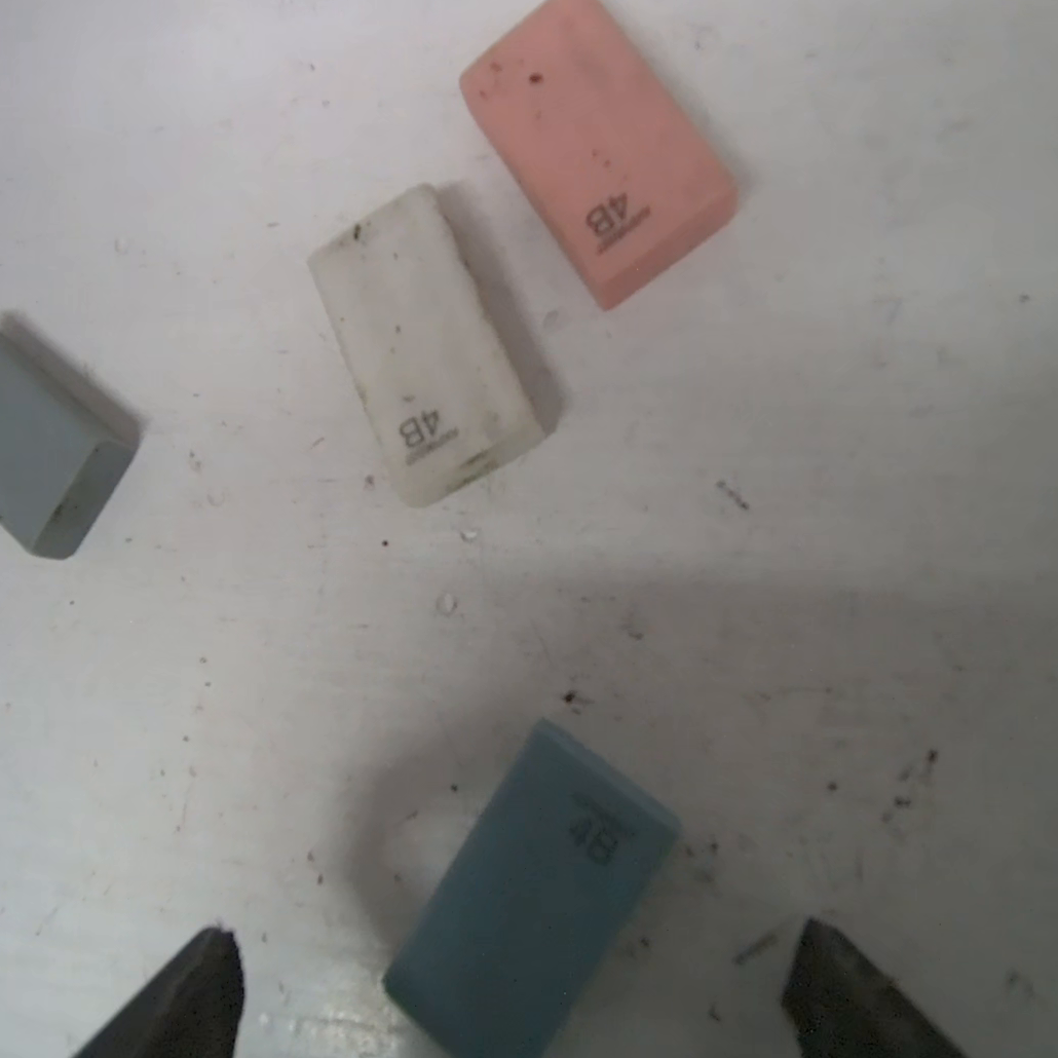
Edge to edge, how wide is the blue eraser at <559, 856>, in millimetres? Looks like 24 mm.
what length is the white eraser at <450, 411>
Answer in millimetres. Probably 45 mm.
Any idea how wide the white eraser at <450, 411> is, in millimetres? Close to 23 mm.
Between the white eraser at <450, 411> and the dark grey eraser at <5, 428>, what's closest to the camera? The nearer one is the white eraser.
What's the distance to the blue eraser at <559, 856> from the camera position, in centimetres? Its depth is about 9.9 cm.
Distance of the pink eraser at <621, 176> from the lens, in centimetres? 10.6 cm from the camera.
